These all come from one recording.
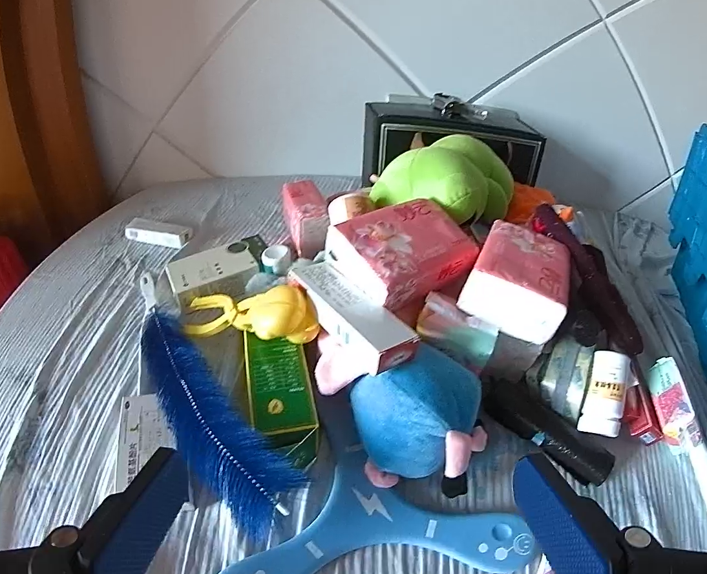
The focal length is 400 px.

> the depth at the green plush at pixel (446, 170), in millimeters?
401 millimetres
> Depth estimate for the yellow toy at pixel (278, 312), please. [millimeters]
343 millimetres
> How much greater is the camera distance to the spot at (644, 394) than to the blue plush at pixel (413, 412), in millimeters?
44 millimetres
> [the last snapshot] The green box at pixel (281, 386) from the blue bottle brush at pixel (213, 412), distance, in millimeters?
64 millimetres
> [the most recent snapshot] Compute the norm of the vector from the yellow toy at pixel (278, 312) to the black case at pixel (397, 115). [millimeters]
333 millimetres
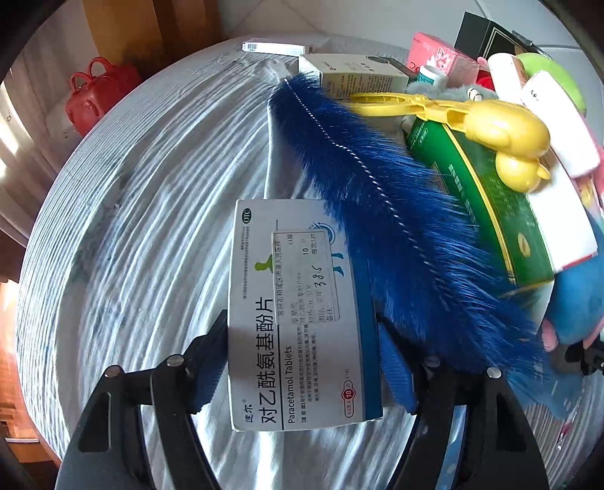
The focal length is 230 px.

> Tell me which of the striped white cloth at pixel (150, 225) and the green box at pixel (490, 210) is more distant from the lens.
the striped white cloth
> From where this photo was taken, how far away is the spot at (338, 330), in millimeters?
100 millimetres
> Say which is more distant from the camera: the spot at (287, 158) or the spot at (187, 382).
the spot at (287, 158)
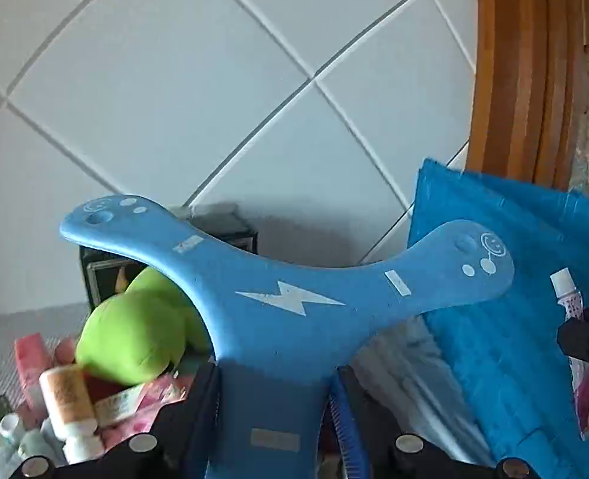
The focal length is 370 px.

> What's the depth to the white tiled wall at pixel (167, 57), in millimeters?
567 millimetres
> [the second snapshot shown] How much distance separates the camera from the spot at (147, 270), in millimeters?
126 millimetres
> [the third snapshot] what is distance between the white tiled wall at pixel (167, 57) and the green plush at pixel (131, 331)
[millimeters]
485 millimetres
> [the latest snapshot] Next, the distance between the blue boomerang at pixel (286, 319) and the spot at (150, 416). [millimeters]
296 millimetres
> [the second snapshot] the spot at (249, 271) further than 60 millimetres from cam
yes
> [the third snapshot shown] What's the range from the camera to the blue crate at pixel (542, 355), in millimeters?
286 millimetres
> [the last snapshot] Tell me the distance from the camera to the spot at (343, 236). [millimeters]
855 millimetres
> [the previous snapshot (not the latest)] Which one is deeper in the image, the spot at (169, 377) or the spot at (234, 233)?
the spot at (234, 233)
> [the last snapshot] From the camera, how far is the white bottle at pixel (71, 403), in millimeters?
298 millimetres
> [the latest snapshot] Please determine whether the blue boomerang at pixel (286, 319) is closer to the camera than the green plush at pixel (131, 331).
yes
